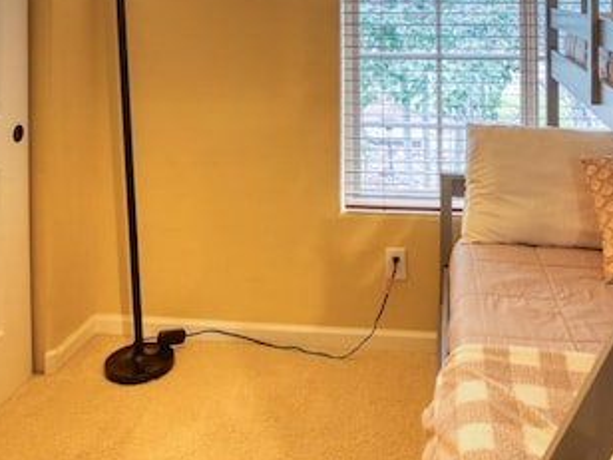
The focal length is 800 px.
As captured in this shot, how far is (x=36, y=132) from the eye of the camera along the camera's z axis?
8.13 ft

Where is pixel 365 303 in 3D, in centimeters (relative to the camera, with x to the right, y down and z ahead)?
(21, 26, 297)

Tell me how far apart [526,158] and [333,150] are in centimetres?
67

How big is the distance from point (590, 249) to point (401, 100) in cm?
81

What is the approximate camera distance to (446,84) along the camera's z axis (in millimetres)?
2843

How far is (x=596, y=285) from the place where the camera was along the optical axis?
2187mm

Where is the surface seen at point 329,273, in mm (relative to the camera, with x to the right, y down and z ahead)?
(78, 156, 2963)

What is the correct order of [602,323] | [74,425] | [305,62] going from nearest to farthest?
[602,323] → [74,425] → [305,62]

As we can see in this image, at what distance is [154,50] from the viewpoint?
2826mm

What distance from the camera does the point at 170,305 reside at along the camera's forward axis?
3017 millimetres

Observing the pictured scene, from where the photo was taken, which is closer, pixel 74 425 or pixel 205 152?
pixel 74 425

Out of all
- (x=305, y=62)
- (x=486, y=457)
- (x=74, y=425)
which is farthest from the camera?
(x=305, y=62)

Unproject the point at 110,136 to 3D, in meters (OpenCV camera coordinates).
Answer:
(-0.73, -0.35, 2.89)

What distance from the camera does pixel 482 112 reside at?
9.38 ft

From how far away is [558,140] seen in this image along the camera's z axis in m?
2.59

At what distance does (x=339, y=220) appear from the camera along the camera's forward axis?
2.92m

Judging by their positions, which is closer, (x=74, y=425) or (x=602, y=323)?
(x=602, y=323)

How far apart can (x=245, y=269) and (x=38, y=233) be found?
0.79m

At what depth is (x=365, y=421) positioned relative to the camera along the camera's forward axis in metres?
2.47

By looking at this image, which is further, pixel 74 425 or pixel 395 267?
pixel 395 267

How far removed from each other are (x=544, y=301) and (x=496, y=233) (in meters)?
0.50

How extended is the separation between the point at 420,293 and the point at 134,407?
110 centimetres

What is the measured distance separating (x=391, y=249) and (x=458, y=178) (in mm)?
370
